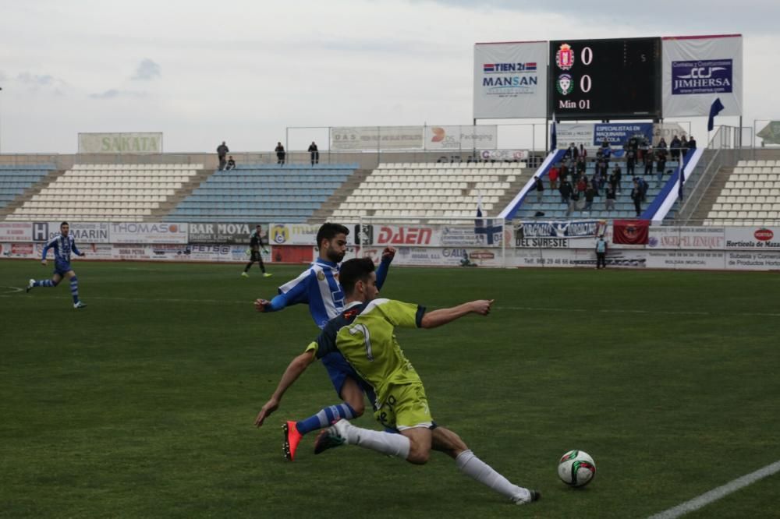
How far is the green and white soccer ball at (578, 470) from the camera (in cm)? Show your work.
Edge pixels: (557, 469), (596, 468)
Physical size ≈ 27.8 cm
Size in pixels = √((596 - 557)² + (469 - 468)²) = 39 px
Focal length ≈ 1140 px
Depth = focal length × physical size / size in pixels = 1140 × 27.8 / 39 = 812.6 cm
